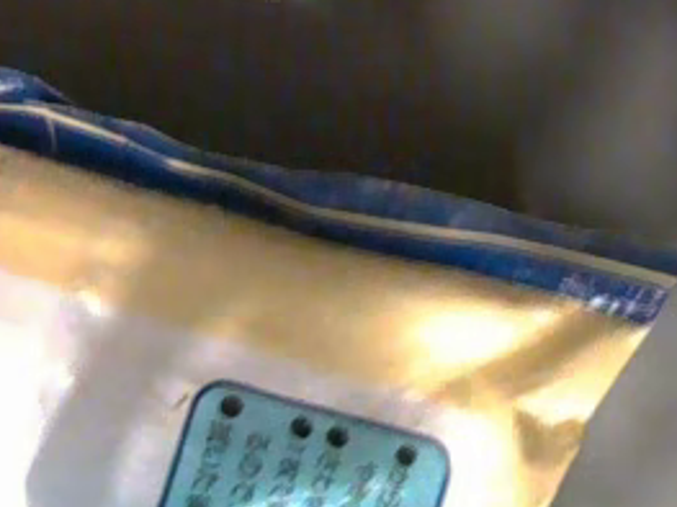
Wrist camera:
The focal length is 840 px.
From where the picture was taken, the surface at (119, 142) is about 11 cm away.
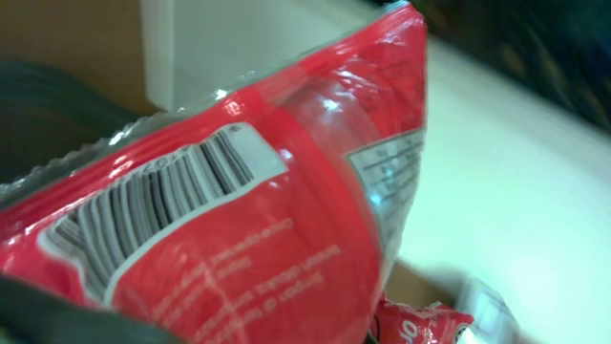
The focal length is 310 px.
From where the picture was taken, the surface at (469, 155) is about 50 cm away.
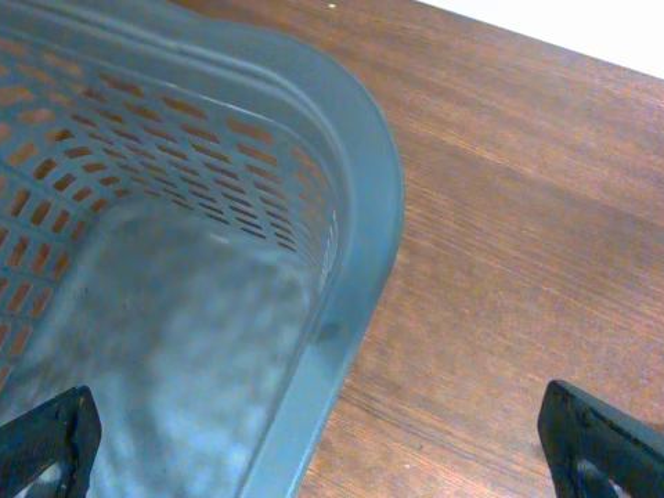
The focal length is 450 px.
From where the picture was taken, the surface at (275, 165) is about 22 cm away.
